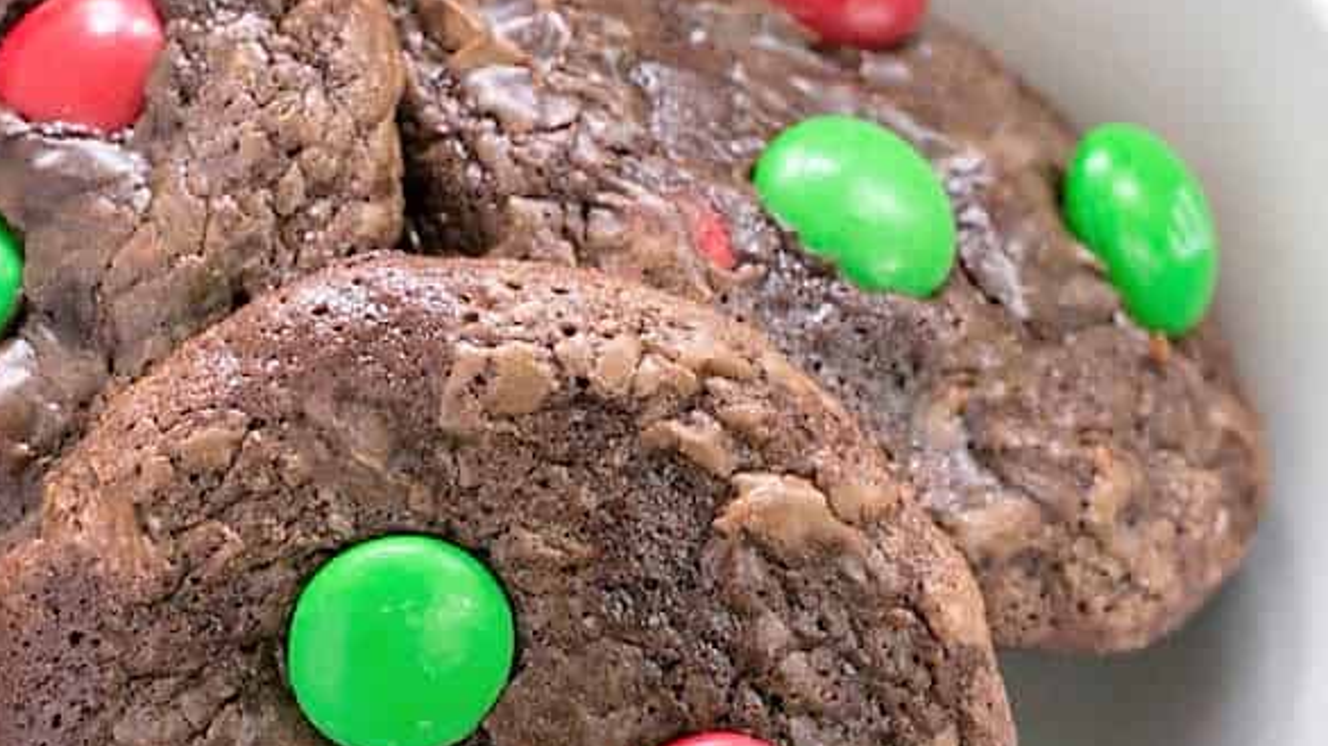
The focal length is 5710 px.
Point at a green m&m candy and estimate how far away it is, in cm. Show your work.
Pixel: (399, 647)
Endpoints: (311, 722), (490, 572)
Apparent size = √((490 − 311)² + (722 − 572)²) = 234 px
Physical size ≈ 1.3 cm
Depth = focal length × physical size / apparent size = 5710 × 1.3 / 234 = 31.7 cm
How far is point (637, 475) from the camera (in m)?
0.329
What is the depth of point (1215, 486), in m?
0.361
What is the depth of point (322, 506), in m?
0.328
